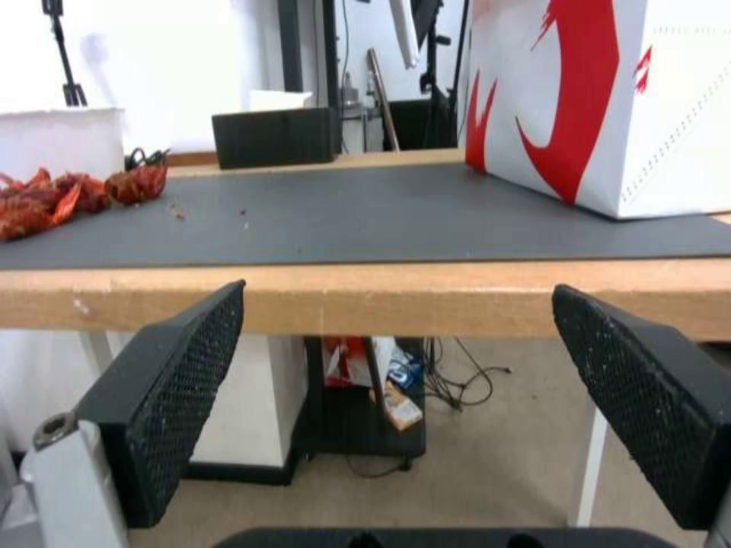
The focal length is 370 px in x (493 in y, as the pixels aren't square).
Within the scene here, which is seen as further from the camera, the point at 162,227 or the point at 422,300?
the point at 162,227

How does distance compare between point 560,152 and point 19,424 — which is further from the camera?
point 19,424

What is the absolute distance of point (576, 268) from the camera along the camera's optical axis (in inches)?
7.67

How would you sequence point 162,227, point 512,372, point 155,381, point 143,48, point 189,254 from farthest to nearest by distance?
point 512,372, point 143,48, point 162,227, point 189,254, point 155,381

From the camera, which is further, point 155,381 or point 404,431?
point 404,431

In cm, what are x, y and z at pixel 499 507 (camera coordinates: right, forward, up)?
(39.0, 105.4, -49.1)

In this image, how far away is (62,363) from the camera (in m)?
1.153

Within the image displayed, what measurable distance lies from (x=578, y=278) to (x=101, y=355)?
46.88 inches

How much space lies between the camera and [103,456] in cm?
6.7

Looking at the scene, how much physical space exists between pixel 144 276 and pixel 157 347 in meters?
0.175

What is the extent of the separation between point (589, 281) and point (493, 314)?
0.048 metres

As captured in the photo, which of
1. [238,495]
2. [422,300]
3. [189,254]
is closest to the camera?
[422,300]

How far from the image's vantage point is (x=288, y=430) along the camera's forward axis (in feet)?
3.840

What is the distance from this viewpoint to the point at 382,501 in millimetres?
1089

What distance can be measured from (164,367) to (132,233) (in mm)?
300

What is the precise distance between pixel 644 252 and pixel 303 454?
1177 millimetres

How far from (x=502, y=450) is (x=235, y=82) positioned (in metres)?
1.138

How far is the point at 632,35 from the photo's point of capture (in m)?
0.230

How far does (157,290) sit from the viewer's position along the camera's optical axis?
0.218 metres

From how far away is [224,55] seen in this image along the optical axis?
2.631 ft

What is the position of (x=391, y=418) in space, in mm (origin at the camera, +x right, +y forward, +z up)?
(87, 1212, -342)

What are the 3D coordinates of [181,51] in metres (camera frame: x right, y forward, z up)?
(-0.406, 0.810, 0.382)

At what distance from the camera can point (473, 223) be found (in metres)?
0.276
